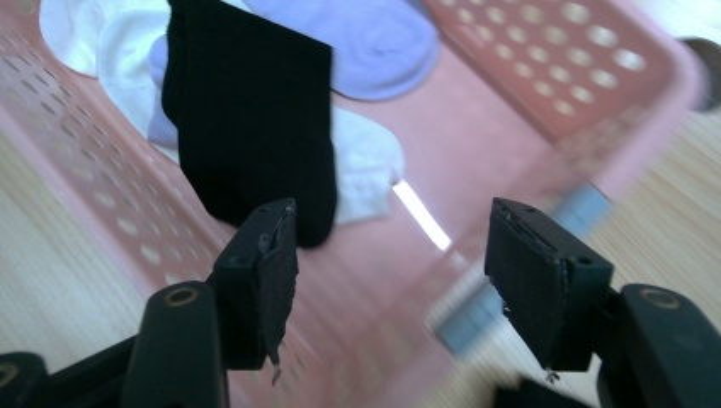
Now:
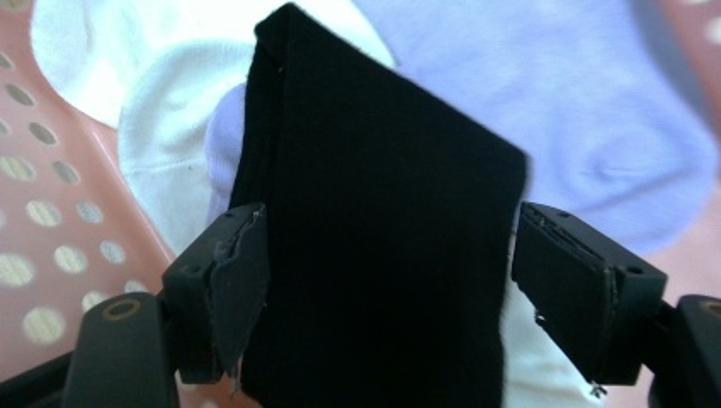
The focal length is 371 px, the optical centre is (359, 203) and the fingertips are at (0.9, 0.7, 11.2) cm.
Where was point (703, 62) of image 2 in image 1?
out of view
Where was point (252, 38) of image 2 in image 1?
[168, 8]
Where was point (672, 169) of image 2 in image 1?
[411, 40]
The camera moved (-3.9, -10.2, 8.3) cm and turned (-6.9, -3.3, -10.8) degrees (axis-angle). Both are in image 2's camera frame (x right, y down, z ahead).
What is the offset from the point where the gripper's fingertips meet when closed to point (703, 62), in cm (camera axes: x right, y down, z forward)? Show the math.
In image 1: out of view, so can't triangulate
Depth by eye ≈ 12.0 cm
Right of the camera = (x - centre x) * depth / focal length = (703 - 359) * 12.0 / 371 = 11.1 cm
Down from the camera = (y - centre y) * depth / focal length = (62 - 203) * 12.0 / 371 = -4.6 cm
Offset = (right, down, depth) - fingertips = (11.1, -4.6, 12.0) - (0.9, 0.7, 11.2) = (10.2, -5.3, 0.8) cm
Between the fingers? no
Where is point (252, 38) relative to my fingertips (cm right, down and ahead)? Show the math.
In image 1: (168, 8)
Lens distortion: small
With the camera's turn undone = (168, 8) rotated by (6.9, 3.3, 10.8) degrees = (226, -80)
Parallax in y = -80 - 38 = -118 px
Pixels from centre = -80 - 203 = -283 px
Depth = (focal length * move down - pixels from centre * move ahead) / parallax = (371 * (-10.2) - (-283) * 8.3) / (-118) = (-3784.2 - (-2348.9)) / (-118) = -1435.3 / (-118) = 12.2 cm
Right of the camera = (x - centre x) * depth / focal length = (252 - 359) * 12.2 / 371 = -3.5 cm
Down from the camera = (y - centre y) * depth / focal length = (38 - 203) * 12.2 / 371 = -5.4 cm
Offset = (right, down, depth) - fingertips = (-3.5, -5.4, 12.2) - (0.9, 0.7, 11.2) = (-4.4, -6.1, 1.0) cm
Between the fingers? no
